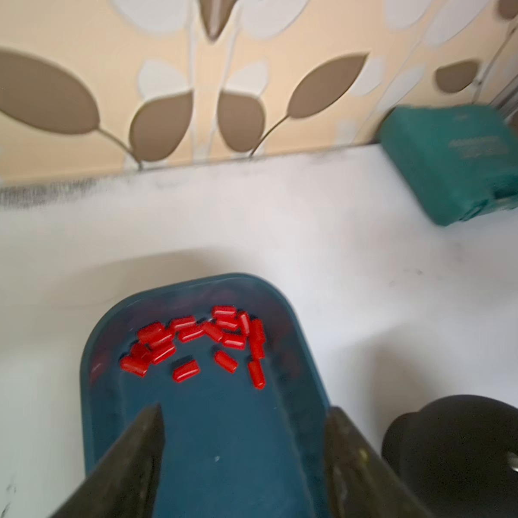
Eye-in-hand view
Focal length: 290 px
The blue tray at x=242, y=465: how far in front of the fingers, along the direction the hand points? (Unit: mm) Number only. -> 80
